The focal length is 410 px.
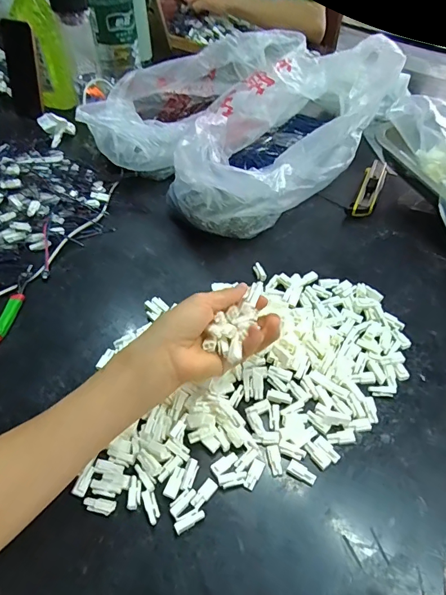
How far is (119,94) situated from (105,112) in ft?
0.180

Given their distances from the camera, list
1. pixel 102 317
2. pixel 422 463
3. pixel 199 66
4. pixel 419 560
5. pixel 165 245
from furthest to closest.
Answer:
pixel 199 66 → pixel 165 245 → pixel 102 317 → pixel 422 463 → pixel 419 560

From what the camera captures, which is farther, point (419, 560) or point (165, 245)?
point (165, 245)

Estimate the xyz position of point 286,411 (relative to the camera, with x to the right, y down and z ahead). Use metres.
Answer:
(0.061, 0.109, 0.396)

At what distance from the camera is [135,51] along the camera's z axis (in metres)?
0.901

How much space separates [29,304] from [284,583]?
0.400 m

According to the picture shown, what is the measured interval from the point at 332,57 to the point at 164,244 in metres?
0.437

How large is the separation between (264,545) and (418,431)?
180 mm

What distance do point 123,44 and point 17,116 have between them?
28.4 cm

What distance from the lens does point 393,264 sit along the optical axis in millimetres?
544

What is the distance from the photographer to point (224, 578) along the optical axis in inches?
12.28

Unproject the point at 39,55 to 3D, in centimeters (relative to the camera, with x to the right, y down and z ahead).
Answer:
(-36.1, -47.5, 80.8)

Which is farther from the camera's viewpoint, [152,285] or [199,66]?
[199,66]

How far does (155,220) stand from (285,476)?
0.408 m

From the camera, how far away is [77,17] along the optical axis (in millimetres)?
732

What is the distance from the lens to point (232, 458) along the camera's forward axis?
14.52 inches

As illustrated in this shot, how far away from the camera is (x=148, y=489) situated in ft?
1.144

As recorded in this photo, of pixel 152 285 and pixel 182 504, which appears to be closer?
pixel 182 504

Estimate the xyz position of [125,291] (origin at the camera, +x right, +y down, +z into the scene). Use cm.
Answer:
(-12.1, -0.7, 51.1)

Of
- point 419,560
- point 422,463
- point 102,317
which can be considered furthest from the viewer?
point 102,317

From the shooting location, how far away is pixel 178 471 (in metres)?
0.359

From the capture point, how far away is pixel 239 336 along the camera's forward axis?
0.365m

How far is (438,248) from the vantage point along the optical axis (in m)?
0.569
